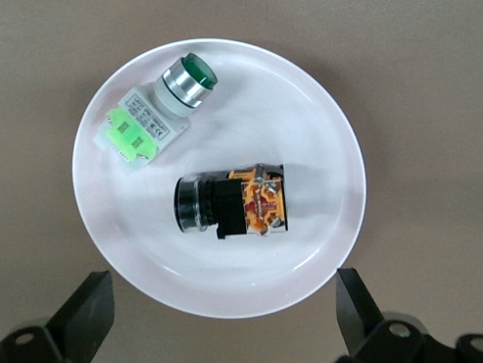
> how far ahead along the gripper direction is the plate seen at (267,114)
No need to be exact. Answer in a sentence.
The along-axis distance from the fingertips to the plate seen at (267,114) works out to 8 cm.
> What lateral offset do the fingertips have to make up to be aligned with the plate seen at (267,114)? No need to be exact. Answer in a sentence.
Lining my fingers up with the plate seen at (267,114) takes a sideways move of 2 cm to the right.
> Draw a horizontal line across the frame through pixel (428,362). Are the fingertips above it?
Yes.
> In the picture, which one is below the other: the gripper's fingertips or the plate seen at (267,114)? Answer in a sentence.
The gripper's fingertips appear below the plate seen at (267,114) in the picture.
